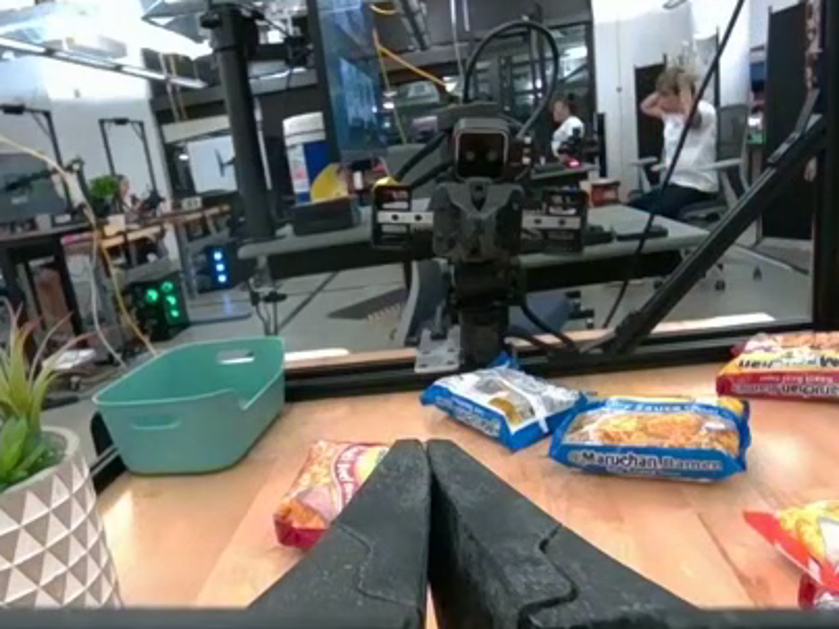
**Dragging the blue-and-white plastic Maruchan noodle packet near (x=667, y=438) to the right in the image: toward the centre or away from the centre? Return JSON.**
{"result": "away from the centre"}

**From the camera's perspective, if the gripper moves sideways to knock the blue-and-white plastic Maruchan noodle packet near (x=667, y=438) aside, is the gripper side closest to the blue-and-white plastic Maruchan noodle packet near (x=667, y=438) its left or right? Return JSON.**
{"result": "right"}

